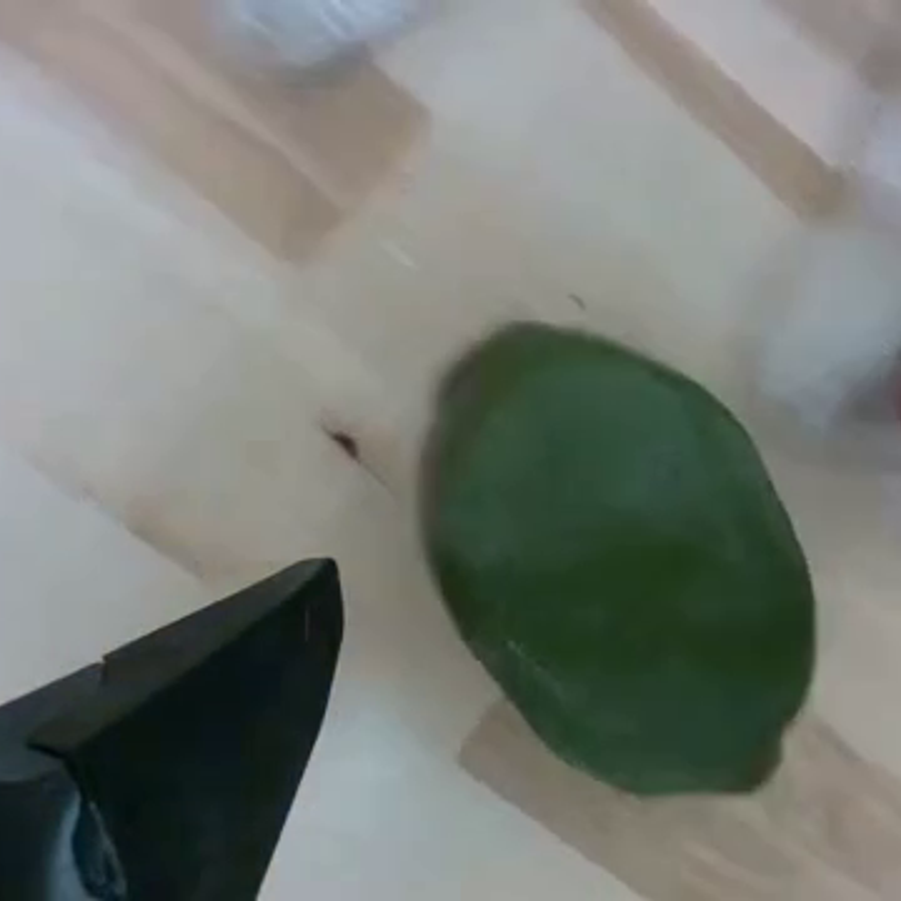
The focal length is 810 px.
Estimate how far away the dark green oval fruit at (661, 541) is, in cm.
11.3
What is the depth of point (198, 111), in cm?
14.1
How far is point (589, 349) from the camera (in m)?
0.12
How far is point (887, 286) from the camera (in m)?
0.16
